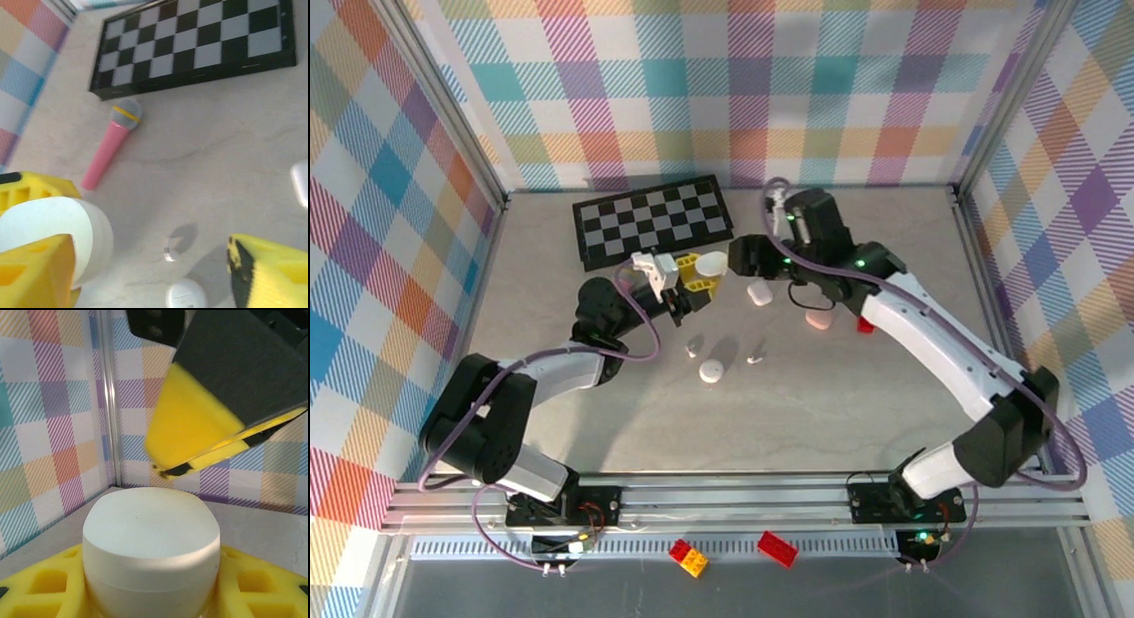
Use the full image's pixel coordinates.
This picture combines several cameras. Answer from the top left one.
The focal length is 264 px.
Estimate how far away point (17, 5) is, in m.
0.648
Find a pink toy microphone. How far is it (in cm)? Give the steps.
Pixel: (110, 144)
Edge pixels: (89, 189), (134, 99)
Size in pixels = sqrt((134 - 89)**2 + (189 - 99)**2) = 101 px
True size ~ 17.9 cm
Distance = focal length * true size / size in pixels = 264 * 17.9 / 101 = 46.8 cm
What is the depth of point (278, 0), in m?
0.373
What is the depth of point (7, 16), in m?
0.634
